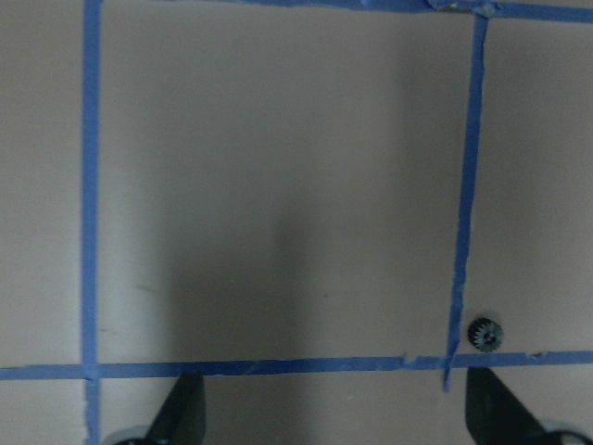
Determine the left-right offset of the small dark toothed bearing gear from the fingertips. Answer in cm.
right: 11.7 centimeters
Along the gripper's pointing direction, how far is the fingertip plane from the small dark toothed bearing gear (cm)?
14.0 centimeters
